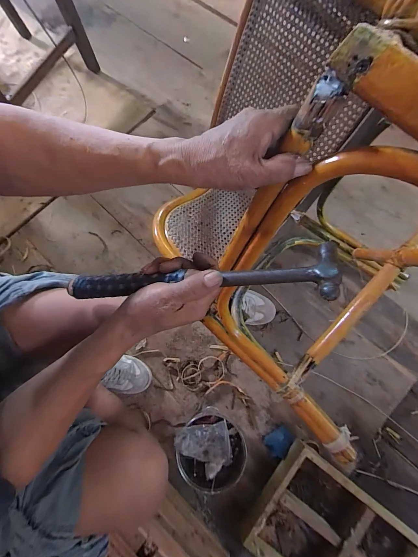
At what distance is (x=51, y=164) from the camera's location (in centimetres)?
24.4

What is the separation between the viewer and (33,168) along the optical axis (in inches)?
9.59

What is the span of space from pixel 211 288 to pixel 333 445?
40.3 cm

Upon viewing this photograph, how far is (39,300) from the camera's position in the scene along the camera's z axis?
35.5 centimetres

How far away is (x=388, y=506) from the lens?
0.651m

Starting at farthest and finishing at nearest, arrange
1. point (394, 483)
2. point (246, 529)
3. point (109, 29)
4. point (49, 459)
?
point (109, 29) > point (394, 483) > point (246, 529) > point (49, 459)

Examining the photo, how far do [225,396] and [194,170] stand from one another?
642 millimetres

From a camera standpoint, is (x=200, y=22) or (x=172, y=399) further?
(x=200, y=22)

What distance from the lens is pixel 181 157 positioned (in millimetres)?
243

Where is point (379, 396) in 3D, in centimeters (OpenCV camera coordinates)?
(46.4, 32.3, 70.7)

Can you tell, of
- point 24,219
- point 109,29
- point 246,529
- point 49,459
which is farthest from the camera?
point 109,29

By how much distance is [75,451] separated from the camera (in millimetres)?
370

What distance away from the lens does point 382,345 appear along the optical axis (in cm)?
72.8

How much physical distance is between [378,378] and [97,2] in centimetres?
183.5

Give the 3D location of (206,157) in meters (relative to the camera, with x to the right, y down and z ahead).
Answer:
(-0.003, -0.111, 0.238)

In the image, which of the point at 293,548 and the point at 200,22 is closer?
the point at 293,548

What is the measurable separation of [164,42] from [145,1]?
264mm

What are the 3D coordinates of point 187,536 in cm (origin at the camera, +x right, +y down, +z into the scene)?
(-4.4, 53.0, 53.3)

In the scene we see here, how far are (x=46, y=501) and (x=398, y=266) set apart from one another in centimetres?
63.2

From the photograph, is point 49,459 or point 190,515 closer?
point 49,459

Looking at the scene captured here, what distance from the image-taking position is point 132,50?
3.476 ft

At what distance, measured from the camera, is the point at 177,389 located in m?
0.733

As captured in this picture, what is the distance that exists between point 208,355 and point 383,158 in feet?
2.098
